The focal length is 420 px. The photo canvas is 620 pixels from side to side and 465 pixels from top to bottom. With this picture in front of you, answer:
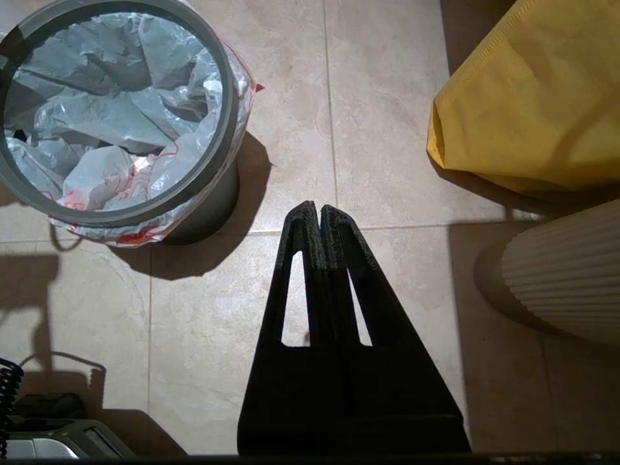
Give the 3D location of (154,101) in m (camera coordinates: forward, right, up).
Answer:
(0.550, -0.215, 0.181)

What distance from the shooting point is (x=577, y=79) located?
0.46 metres

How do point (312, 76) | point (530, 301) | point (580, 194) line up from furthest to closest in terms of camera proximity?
point (312, 76) > point (580, 194) > point (530, 301)

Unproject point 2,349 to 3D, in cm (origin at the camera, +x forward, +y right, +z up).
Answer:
(61.8, -49.0, -18.5)

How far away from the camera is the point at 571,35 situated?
433 mm

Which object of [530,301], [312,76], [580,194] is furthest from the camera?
[312,76]

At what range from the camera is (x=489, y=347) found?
660 mm

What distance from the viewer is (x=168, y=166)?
0.42 m

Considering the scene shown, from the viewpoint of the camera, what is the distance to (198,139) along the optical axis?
422 mm

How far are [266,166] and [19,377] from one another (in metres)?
0.45

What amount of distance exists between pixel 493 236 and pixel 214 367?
0.50 meters

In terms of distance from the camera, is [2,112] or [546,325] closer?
[2,112]

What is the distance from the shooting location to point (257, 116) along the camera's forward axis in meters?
0.70

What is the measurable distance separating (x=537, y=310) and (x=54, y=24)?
683 mm

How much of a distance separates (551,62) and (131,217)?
0.48m

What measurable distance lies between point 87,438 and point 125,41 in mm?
437

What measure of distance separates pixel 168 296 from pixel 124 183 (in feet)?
0.78

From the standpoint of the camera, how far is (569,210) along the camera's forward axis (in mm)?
707

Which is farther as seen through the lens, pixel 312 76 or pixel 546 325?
pixel 312 76

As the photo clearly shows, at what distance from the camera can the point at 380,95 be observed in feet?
2.36

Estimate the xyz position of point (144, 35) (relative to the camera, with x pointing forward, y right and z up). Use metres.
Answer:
(0.462, -0.192, 0.229)

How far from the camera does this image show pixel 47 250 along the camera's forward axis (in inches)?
25.40
